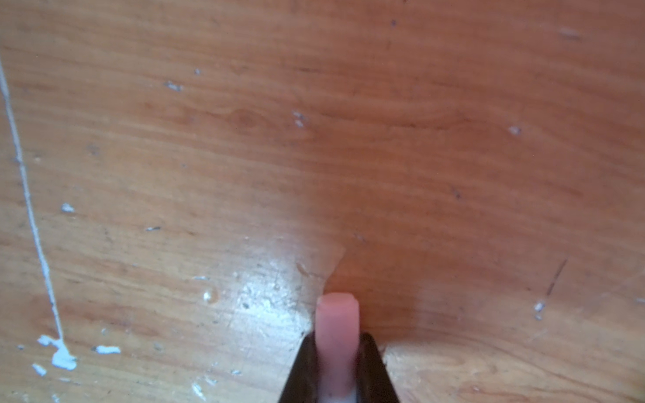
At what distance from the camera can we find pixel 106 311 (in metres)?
0.11

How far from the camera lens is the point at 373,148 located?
81 millimetres

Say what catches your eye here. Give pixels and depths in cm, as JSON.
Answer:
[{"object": "pink cap", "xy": [337, 314], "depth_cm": 8.8}]

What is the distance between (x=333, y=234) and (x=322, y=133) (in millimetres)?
29

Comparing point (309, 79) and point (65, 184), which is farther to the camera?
point (65, 184)

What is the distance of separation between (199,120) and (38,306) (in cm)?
9.7

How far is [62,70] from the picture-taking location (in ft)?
0.29

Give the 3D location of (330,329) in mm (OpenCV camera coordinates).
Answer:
(3, 34, 87)

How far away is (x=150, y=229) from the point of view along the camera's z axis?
0.10m

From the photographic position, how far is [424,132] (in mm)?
78

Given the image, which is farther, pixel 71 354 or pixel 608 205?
pixel 71 354

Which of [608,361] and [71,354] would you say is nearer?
[608,361]

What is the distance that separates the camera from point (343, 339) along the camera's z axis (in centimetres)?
8.7

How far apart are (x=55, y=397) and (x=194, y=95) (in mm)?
135

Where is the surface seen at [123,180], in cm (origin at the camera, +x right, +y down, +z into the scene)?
(-6.3, -0.7, 9.6)

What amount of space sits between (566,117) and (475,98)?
0.077 feet

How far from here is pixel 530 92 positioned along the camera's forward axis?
0.07m

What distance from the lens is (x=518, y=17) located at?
0.07 meters
